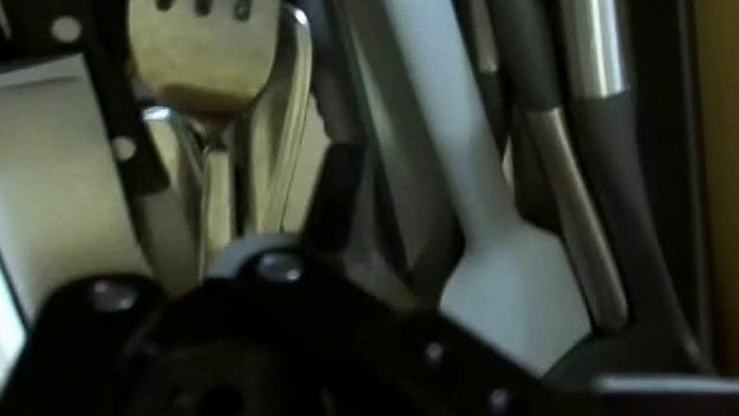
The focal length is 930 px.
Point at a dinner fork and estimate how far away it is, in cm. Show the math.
Position in the image: (202, 39)
Edges: (131, 43), (273, 59)
Size in pixels = √((273 − 131)² + (59 − 43)²) = 143 px
True size ≈ 3.8 cm
Depth = focal length × true size / size in pixels = 930 × 3.8 / 143 = 24.7 cm
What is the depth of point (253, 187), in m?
0.281
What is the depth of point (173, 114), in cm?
26.9
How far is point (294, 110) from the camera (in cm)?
27.3
